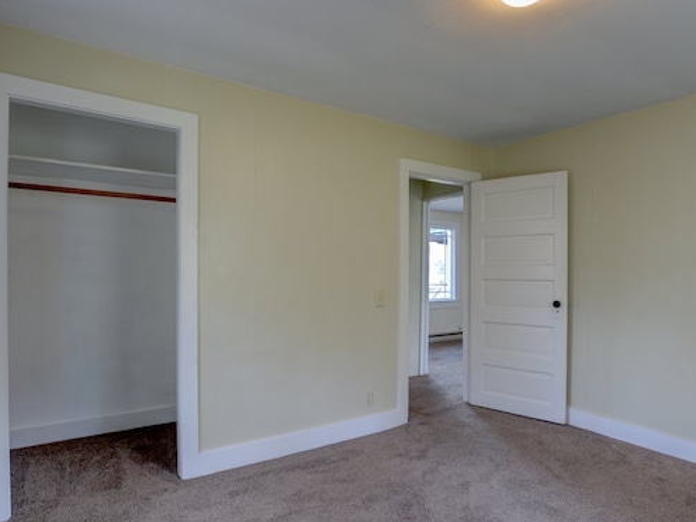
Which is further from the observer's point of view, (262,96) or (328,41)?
(262,96)

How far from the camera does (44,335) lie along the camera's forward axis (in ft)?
9.78

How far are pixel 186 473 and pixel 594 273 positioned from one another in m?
3.30

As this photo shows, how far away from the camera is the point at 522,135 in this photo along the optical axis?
3.80m

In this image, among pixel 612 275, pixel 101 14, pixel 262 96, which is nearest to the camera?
pixel 101 14

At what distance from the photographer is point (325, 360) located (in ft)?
10.1

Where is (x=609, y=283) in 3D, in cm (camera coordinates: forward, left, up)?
(335, -202, -18)

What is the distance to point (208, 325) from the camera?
8.51 feet

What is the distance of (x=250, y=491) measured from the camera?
234 cm

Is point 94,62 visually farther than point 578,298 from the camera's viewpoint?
No

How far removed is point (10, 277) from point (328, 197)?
7.59 feet

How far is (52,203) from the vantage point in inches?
119

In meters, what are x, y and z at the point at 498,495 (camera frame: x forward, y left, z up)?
(2.36, -0.84, -1.32)

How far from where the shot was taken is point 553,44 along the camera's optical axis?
230cm

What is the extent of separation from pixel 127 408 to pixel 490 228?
3.42 meters

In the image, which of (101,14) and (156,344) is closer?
(101,14)

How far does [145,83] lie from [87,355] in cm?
205

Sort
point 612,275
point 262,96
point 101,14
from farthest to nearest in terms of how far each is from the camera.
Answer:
point 612,275 → point 262,96 → point 101,14

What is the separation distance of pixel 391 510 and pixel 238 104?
255 centimetres

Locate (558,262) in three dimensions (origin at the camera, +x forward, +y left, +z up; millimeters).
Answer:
(3537, -1723, -17)

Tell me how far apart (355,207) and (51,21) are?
2059 mm

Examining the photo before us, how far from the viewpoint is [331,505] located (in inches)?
87.3

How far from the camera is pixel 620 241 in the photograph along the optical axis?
3.30 metres
